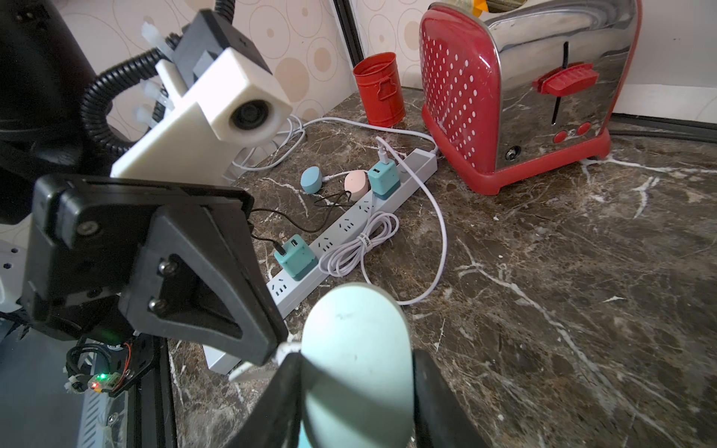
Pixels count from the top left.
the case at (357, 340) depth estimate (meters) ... 0.088
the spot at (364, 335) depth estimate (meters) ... 0.088
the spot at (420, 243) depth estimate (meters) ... 0.354
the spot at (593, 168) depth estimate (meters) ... 0.338
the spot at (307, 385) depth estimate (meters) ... 0.088
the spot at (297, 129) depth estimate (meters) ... 0.719
